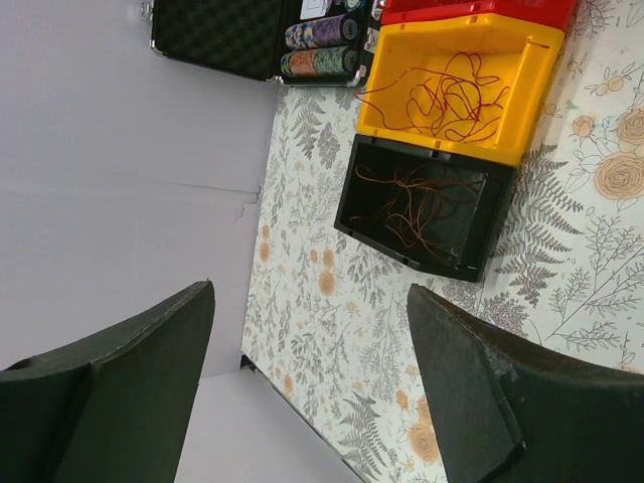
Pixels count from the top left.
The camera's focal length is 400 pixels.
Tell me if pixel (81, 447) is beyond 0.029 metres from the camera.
yes
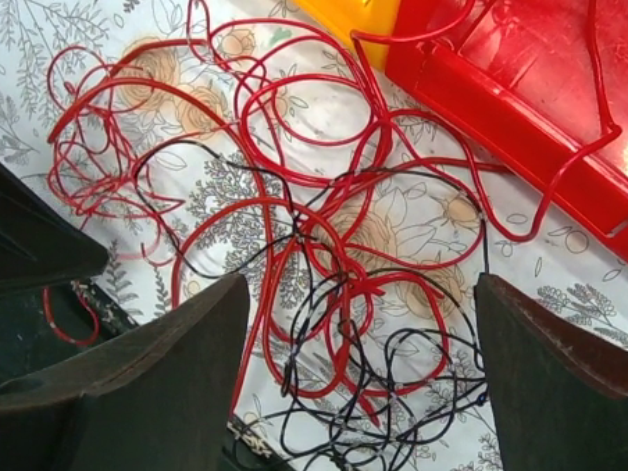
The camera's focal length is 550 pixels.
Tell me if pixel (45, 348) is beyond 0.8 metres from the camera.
no
